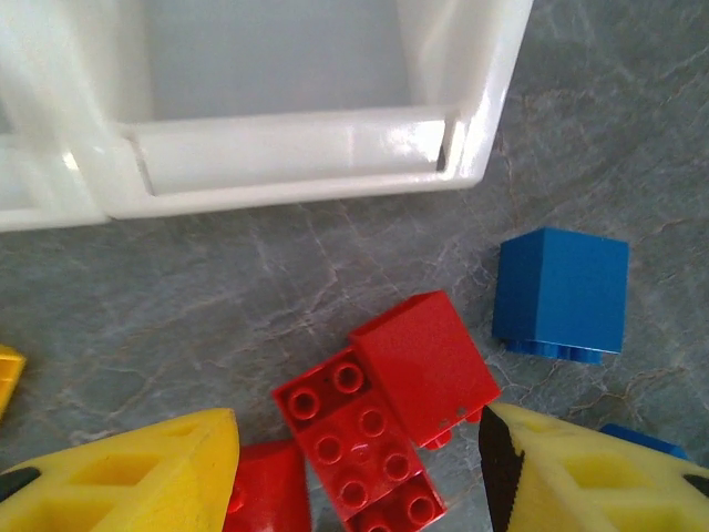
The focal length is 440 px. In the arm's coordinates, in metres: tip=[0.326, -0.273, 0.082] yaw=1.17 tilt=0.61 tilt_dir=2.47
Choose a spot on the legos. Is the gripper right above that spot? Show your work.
Legos: pixel (360, 438)
Going straight down, the gripper lands at: (328, 394)
Offset right in the image ≈ 0.010 m
Offset up in the image ≈ -0.014 m
Image right, in the arm's axes = (cos(yaw), sin(yaw)) = (cos(1.17), sin(1.17)) = (0.390, 0.921)
Image up, in the arm's axes = (-sin(yaw), cos(yaw)) = (-0.921, 0.390)
Move = offset right × image right + offset up × image up = 0.010 × (0.390, 0.921) + (-0.014) × (-0.921, 0.390) = (0.017, 0.004) m
Target = tip + move = (0.326, -0.273) + (0.017, 0.004) = (0.343, -0.269) m
Distance to move = √(0.017² + 0.004²) = 0.017 m
Lined up (within 0.02 m)? 0.017 < 0.02, so yes
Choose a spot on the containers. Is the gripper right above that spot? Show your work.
Containers: pixel (289, 151)
Going straight down, the gripper lands at: (328, 394)
Offset right in the image ≈ -0.013 m
Offset up in the image ≈ 0.073 m
Image right, in the arm's axes = (cos(yaw), sin(yaw)) = (cos(1.17), sin(1.17)) = (0.390, 0.921)
Image up, in the arm's axes = (-sin(yaw), cos(yaw)) = (-0.921, 0.390)
Move = offset right × image right + offset up × image up = -0.013 × (0.390, 0.921) + 0.073 × (-0.921, 0.390) = (-0.072, 0.016) m
Target = tip + move = (0.326, -0.273) + (-0.072, 0.016) = (0.254, -0.257) m
Distance to move = √((-0.072)² + 0.016²) = 0.074 m
Lined up (within 0.02 m)? 0.074 ≥ 0.02, so no
